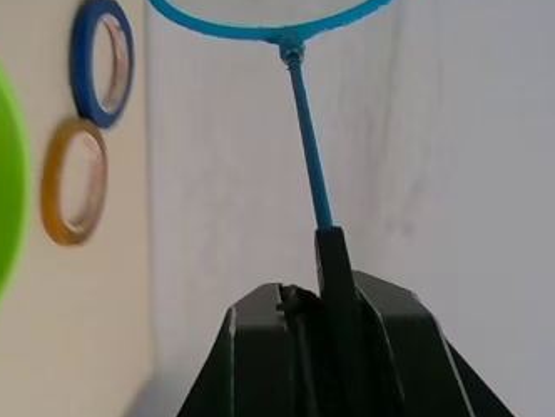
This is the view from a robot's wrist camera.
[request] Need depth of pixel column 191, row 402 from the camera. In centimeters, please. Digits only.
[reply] 7.1
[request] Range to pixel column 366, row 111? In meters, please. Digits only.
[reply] 0.634
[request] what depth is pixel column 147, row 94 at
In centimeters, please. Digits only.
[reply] 61.4
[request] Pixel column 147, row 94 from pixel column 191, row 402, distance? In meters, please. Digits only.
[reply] 0.569
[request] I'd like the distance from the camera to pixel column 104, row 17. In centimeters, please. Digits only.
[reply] 49.1
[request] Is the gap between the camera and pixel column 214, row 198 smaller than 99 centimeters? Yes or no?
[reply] Yes.
